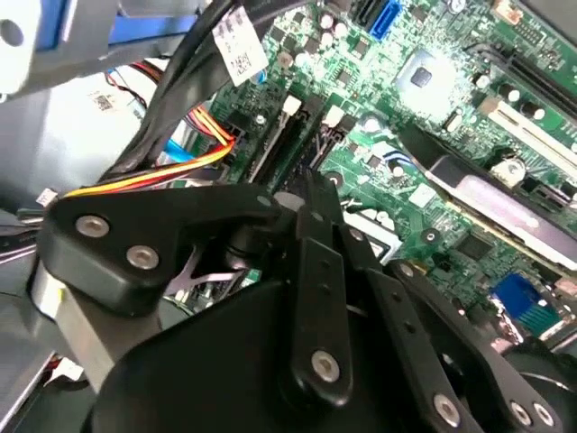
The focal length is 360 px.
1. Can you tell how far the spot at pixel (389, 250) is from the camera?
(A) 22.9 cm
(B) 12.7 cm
(A)
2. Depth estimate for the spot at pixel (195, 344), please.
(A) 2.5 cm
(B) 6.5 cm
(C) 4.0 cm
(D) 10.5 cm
(B)
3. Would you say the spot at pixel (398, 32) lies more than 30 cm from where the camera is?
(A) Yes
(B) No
(B)
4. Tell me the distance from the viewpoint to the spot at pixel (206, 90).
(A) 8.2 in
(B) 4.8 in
(B)
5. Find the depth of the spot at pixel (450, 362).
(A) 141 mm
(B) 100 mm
(B)
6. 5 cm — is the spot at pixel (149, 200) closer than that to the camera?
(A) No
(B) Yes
(A)
